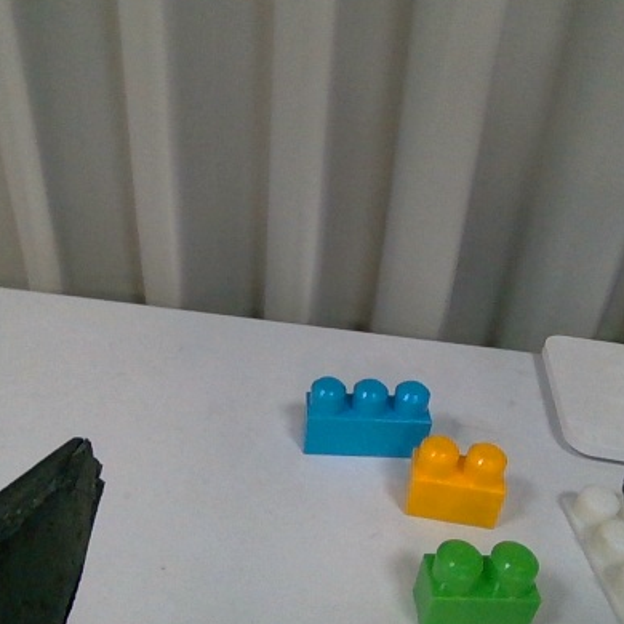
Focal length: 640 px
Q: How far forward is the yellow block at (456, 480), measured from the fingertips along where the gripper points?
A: Measured along the approach axis, the fingertips are short of the yellow block at (456, 480) by 0.25 metres.
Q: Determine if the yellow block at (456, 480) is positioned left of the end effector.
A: No.
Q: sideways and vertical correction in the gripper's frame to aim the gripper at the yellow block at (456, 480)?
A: The alignment correction needed for the yellow block at (456, 480) in the gripper frame is 0.10 metres right and 0.23 metres down.
